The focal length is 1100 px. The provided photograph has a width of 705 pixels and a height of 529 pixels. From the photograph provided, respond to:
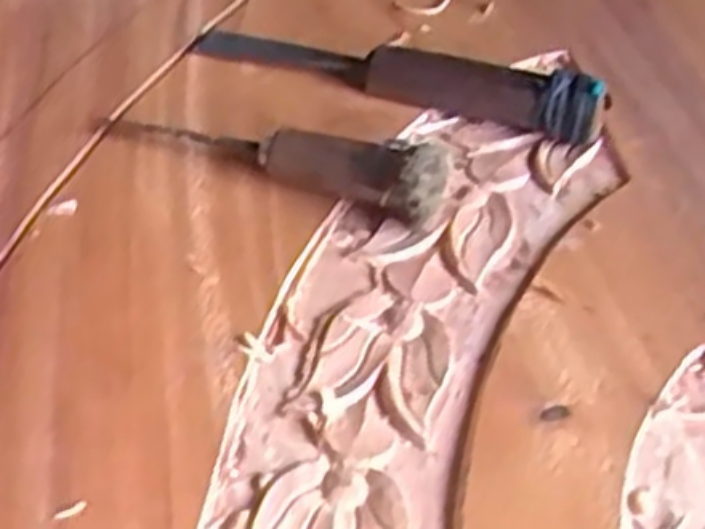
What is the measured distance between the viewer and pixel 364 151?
512mm

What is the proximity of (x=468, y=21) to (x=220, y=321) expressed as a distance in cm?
28.6

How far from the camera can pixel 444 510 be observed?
16.51 inches

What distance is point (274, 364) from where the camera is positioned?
459 millimetres

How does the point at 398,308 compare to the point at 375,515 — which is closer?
the point at 375,515

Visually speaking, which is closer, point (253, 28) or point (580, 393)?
point (580, 393)

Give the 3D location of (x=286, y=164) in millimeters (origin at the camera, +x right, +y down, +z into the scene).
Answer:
(-32, -49, 534)

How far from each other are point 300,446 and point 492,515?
78 mm

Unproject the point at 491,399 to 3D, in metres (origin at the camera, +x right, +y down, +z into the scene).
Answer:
(0.056, 0.055, 0.451)

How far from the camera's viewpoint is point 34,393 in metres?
0.43

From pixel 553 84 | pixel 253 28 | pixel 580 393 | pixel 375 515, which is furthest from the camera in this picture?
pixel 253 28

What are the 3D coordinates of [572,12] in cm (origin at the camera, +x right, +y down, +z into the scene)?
(13.3, -15.3, 67.4)

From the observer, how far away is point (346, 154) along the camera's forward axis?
518 mm

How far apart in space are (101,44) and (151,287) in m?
0.20

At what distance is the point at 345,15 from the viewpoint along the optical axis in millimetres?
664

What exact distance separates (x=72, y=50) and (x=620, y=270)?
1.079 ft

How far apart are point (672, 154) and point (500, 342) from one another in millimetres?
176

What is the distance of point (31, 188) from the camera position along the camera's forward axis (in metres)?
0.53

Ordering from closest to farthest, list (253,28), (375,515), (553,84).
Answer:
(375,515) → (553,84) → (253,28)

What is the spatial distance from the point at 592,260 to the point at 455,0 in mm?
233

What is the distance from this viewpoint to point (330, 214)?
20.17 inches

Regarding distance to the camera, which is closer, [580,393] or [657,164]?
[580,393]

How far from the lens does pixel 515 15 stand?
67.7cm
